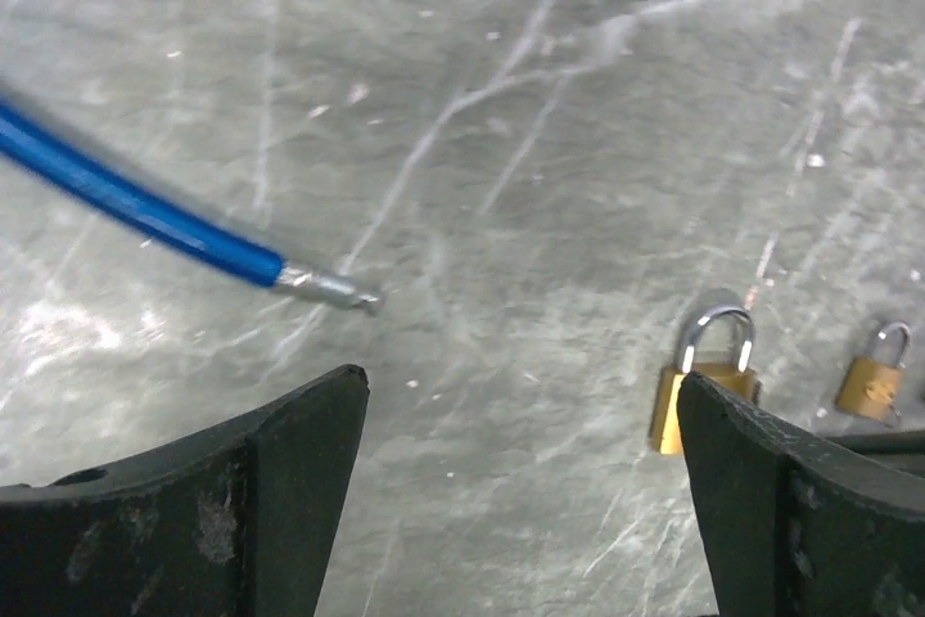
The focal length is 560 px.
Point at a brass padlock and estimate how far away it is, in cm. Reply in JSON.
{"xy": [871, 382], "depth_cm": 30.7}
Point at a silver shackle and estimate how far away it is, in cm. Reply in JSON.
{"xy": [735, 311], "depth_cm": 26.3}
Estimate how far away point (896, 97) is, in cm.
26.9
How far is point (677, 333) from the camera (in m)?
0.26
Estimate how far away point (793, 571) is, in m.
0.08
